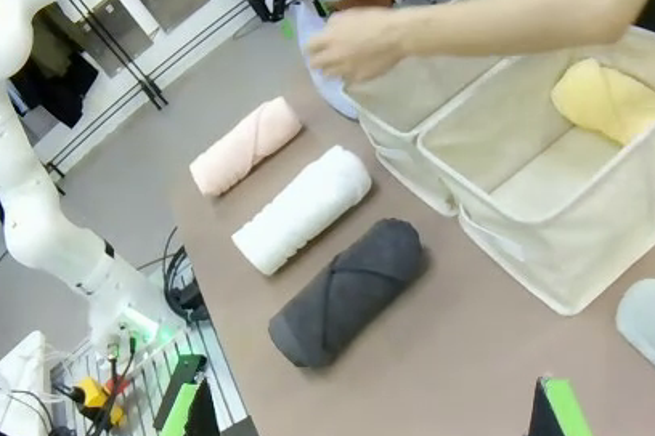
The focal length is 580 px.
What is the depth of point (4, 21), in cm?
76.1
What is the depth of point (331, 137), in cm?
100.1
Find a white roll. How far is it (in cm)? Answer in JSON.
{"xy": [334, 181], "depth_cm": 80.0}
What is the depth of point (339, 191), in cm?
80.2
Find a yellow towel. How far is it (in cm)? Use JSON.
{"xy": [598, 98], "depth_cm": 64.9}
